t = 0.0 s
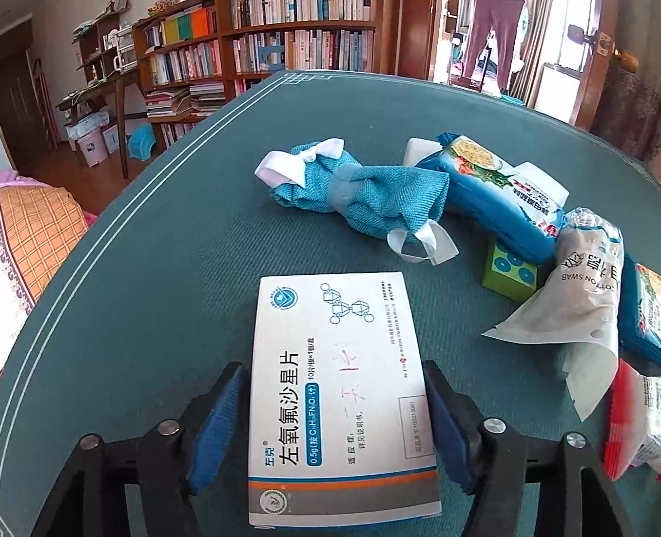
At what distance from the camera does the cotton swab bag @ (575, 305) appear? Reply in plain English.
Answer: It's roughly 10.0 cm from the lens.
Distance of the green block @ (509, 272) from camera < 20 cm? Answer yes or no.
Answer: yes
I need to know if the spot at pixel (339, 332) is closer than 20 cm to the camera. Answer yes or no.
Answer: yes
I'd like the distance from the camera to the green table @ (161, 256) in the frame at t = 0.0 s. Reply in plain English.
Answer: About 17.0 cm.
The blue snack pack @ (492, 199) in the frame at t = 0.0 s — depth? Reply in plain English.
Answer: Roughly 13.9 cm.
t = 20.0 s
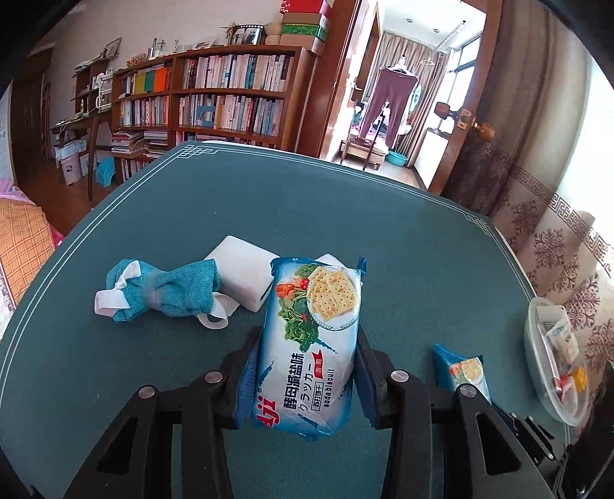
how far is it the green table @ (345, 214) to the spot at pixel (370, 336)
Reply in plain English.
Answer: That's roughly 18.7 cm.
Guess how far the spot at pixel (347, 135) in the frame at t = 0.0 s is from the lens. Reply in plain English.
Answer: It's about 26.9 cm away.
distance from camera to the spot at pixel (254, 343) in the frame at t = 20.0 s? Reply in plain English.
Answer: Somewhere near 9.8 cm.
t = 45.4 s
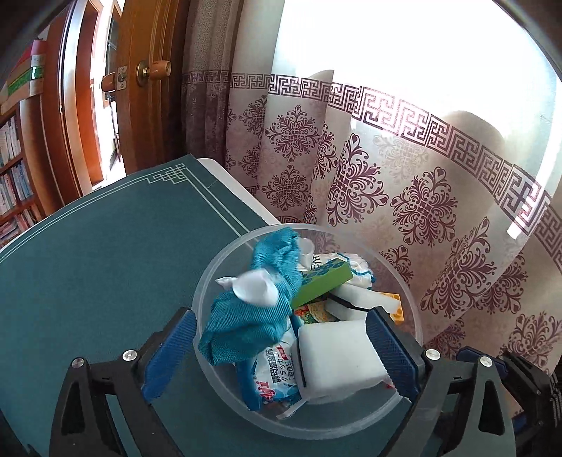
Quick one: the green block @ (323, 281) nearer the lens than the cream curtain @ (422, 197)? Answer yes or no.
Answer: yes
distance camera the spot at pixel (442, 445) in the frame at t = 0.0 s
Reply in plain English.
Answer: Looks like 7.7 cm.
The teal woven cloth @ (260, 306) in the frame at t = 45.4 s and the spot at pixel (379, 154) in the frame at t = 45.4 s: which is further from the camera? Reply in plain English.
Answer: It would be the spot at pixel (379, 154) in the frame at t = 45.4 s.
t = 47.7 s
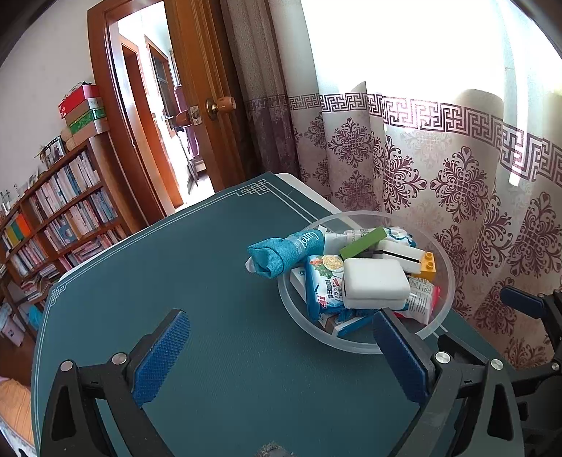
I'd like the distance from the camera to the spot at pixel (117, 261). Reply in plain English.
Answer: Looks like 41.7 cm.
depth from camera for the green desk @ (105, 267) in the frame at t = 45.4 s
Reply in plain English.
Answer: Its depth is about 20.5 cm.
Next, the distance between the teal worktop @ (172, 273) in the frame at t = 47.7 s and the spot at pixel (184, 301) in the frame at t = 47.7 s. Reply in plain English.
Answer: Best guess: 7.7 cm.
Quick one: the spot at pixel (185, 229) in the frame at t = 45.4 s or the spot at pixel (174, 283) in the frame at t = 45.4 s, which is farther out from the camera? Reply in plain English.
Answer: The spot at pixel (185, 229) in the frame at t = 45.4 s is further away.
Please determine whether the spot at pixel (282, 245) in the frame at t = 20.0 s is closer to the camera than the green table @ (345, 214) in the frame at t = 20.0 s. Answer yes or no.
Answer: yes
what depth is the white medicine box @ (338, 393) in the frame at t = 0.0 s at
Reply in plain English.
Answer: Approximately 9.7 cm.
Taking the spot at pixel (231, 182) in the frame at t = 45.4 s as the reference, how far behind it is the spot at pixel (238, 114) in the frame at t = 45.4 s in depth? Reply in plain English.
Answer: 18.4 cm, approximately.
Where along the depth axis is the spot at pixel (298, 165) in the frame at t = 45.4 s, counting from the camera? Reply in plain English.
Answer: About 52.7 cm from the camera.
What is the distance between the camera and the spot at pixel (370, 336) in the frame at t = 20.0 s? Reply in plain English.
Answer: Roughly 19.8 cm from the viewpoint.
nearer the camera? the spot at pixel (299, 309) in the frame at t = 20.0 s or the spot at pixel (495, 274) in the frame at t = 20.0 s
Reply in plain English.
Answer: That's the spot at pixel (299, 309) in the frame at t = 20.0 s.
